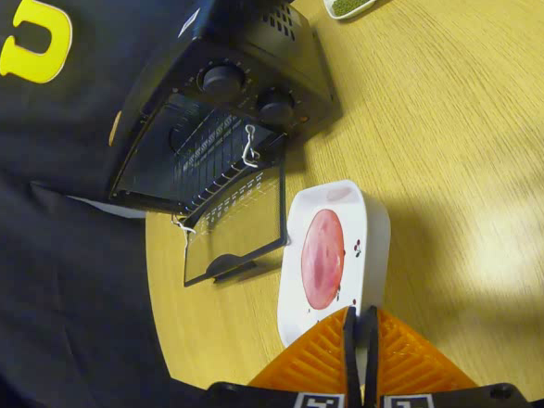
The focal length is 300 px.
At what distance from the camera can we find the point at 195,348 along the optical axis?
21.63 inches

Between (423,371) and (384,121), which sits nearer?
(423,371)

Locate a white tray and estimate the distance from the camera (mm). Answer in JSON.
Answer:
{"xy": [373, 221], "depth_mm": 151}

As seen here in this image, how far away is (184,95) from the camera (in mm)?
264

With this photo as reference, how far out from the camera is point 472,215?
179mm

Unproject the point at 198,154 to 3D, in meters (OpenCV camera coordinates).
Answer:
(-0.121, -0.086, 0.463)

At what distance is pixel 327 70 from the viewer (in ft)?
1.228

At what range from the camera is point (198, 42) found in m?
0.209

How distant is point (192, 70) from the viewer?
0.236m

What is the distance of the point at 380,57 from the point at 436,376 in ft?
1.194

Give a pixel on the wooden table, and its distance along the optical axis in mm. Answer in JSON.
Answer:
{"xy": [538, 128], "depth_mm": 145}

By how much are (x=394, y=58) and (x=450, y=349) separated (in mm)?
341

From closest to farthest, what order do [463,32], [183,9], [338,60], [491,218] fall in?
[491,218]
[463,32]
[338,60]
[183,9]

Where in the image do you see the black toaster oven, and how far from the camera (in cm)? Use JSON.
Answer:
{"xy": [232, 100], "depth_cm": 27.6}

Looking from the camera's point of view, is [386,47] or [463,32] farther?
[386,47]

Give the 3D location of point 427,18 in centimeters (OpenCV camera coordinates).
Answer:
(16.6, -26.3, 25.7)

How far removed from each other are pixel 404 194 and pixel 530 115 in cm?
13.2

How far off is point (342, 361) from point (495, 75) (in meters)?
0.269

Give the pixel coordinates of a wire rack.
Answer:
[214, 156]

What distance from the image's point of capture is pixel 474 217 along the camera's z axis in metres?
0.177

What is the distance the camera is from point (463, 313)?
165 mm
